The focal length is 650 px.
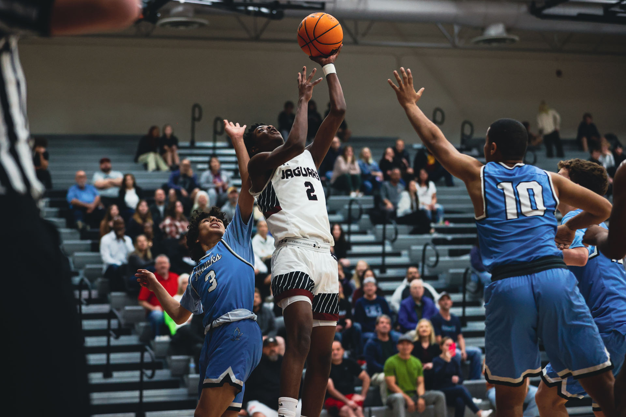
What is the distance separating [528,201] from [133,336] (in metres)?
7.95

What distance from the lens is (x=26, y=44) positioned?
18766 millimetres

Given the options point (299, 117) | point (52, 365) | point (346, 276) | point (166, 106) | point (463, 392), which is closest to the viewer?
point (52, 365)

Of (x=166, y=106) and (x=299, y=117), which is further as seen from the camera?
(x=166, y=106)

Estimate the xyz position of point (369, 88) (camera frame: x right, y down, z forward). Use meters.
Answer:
(1.85, -3.94, 21.39)

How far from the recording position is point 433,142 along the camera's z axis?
381 cm

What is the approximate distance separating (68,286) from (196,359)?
298 inches

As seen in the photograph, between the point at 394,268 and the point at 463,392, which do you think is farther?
the point at 394,268

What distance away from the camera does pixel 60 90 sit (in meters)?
19.0

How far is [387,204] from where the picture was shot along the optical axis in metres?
14.1

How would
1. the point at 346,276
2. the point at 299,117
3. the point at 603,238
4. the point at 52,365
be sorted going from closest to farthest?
the point at 52,365, the point at 603,238, the point at 299,117, the point at 346,276

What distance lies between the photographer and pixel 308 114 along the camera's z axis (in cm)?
1788

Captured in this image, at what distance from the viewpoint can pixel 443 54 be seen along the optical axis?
21.8 metres

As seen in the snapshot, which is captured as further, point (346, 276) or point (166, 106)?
point (166, 106)

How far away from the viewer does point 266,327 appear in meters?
9.12

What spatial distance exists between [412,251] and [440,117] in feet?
31.7

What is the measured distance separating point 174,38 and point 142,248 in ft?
34.5

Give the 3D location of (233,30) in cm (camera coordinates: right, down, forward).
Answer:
(-244, -546, 2008)

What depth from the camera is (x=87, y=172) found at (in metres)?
16.1

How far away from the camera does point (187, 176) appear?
45.3 feet

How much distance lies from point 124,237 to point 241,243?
23.9 ft

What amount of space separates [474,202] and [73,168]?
14383 mm

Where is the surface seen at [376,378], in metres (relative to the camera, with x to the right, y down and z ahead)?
(0.89, 2.38, 9.16)
